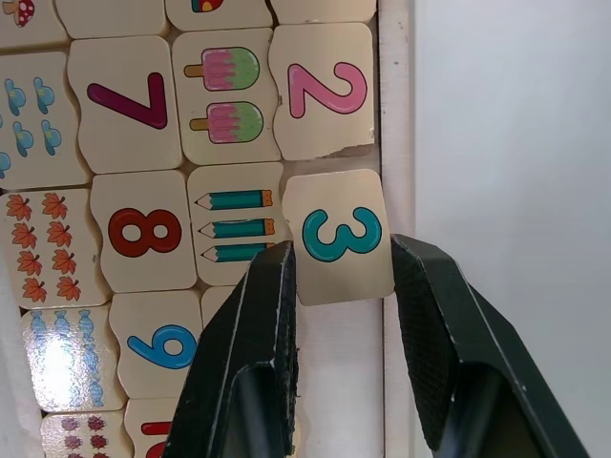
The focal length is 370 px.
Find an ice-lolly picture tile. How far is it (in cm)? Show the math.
Location: (323, 118)
Edge pixels: (319, 25), (325, 155)
Span in pixels = sqrt((325 - 319)^2 + (155 - 25)^2) = 130 px
Real span ≈ 3.4 cm
Distance = focal length * real span / span in pixels = 370 * 3.4 / 130 = 9.7 cm
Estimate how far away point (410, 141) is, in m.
0.11
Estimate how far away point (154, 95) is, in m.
0.10
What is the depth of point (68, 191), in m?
0.10
